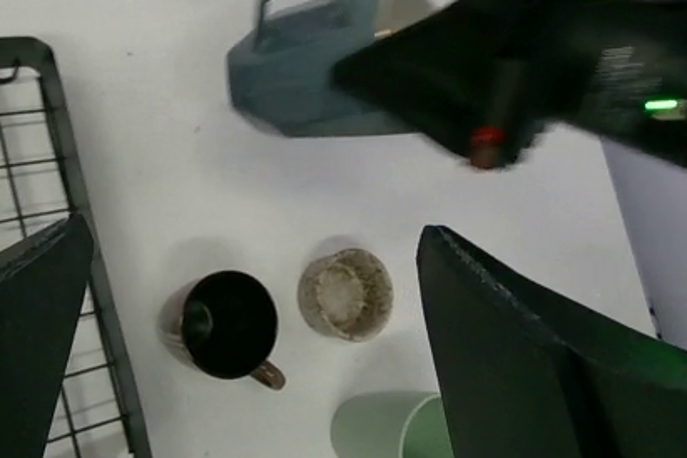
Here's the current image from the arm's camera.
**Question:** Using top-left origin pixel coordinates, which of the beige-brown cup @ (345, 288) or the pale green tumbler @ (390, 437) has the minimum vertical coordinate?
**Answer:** The beige-brown cup.

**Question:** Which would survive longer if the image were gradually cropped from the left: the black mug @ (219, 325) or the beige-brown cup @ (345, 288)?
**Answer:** The beige-brown cup.

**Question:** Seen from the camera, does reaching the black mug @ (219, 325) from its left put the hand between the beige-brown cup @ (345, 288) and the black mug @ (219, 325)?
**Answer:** No.

